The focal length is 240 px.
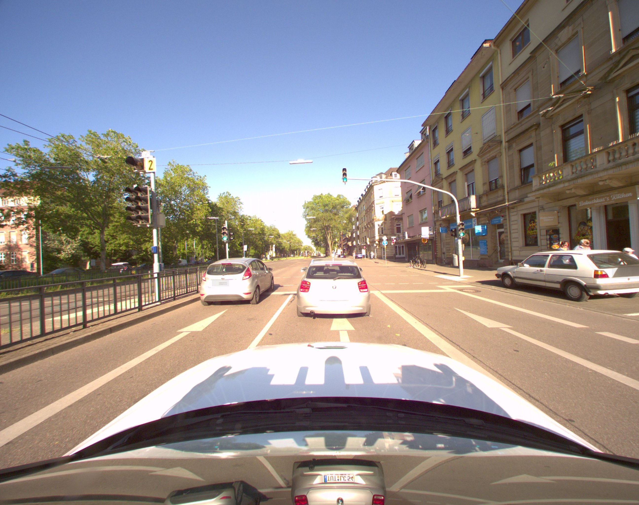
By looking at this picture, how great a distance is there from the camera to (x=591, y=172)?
29.4ft

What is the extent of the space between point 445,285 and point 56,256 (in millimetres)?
55764

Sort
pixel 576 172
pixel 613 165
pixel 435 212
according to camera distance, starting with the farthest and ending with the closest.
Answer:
pixel 435 212, pixel 576 172, pixel 613 165

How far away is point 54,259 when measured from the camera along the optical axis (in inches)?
1512

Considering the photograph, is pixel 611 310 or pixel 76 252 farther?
pixel 76 252

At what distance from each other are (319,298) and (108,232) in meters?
58.6

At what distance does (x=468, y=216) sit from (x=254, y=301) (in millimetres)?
18159

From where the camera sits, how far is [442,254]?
77.4 feet

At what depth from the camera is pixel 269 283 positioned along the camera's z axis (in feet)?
30.7

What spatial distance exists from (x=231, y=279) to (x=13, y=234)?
77.4m

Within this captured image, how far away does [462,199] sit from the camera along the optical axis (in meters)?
18.2

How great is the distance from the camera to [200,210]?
41638 millimetres

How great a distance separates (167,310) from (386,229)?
44.9 m

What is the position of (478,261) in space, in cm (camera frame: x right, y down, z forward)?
(1147, 74, 1772)

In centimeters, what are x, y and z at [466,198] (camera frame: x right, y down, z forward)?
(1057, -382, 1769)

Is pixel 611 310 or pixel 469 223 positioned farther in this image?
pixel 469 223

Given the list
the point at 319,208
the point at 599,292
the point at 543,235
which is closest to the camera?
the point at 599,292

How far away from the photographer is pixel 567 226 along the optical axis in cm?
1130

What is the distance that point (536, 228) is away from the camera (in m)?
13.0

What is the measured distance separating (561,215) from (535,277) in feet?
18.9

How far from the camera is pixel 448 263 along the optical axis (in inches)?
860

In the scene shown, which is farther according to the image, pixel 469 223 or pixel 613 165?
pixel 469 223

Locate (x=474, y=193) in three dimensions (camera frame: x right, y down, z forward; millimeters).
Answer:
(11415, -4314, 18131)
